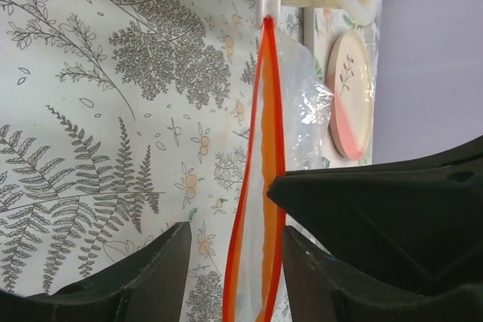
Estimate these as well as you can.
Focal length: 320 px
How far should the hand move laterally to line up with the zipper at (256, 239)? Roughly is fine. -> 1 centimetre right
